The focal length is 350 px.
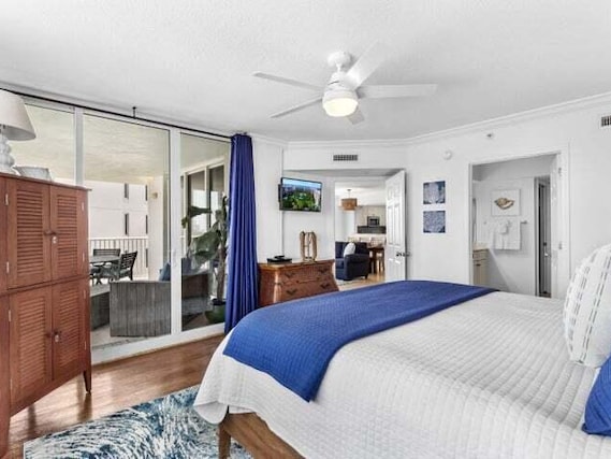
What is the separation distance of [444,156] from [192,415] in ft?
12.6

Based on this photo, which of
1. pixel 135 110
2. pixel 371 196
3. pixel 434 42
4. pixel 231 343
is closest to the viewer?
pixel 231 343

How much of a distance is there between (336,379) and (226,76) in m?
2.30

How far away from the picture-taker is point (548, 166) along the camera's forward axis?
5.26 meters

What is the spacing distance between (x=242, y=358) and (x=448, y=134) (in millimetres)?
3700

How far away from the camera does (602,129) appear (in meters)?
3.24

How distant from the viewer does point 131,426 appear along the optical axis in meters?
2.15

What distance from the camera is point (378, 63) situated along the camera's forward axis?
1.96m

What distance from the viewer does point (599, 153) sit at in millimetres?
3265

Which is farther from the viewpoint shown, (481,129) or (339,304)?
(481,129)

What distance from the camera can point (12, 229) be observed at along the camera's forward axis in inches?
77.5

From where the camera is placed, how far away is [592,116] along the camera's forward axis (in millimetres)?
3299

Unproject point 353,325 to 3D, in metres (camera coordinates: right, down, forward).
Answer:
(0.23, 0.46, 1.70)

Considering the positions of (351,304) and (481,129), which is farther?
(481,129)

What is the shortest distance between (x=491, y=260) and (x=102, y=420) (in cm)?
565

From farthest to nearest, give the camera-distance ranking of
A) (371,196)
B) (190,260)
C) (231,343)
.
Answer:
(371,196)
(190,260)
(231,343)

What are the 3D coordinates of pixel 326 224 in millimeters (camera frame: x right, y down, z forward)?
(304, -76, 5086)

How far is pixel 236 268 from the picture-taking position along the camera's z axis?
13.0 feet

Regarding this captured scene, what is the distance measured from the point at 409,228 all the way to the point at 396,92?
8.99 feet

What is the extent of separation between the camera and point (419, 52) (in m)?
2.32

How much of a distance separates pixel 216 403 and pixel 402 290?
1.45m

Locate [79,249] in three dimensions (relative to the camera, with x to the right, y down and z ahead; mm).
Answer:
(-1674, 152, 2539)

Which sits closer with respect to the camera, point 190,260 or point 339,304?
point 339,304
